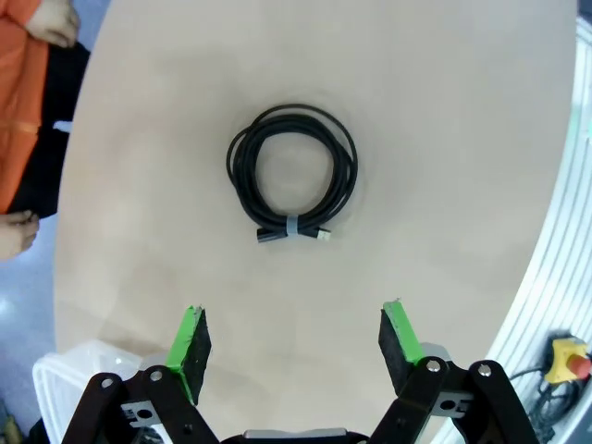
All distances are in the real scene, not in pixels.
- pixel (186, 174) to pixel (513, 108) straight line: 37.5 cm
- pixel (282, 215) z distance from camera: 34.4 cm
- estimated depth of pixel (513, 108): 30.1 cm
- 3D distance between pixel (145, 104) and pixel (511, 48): 43.0 cm
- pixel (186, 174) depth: 35.5 cm
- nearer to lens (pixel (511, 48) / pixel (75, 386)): pixel (511, 48)
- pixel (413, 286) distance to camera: 35.0 cm
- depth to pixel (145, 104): 34.5 cm
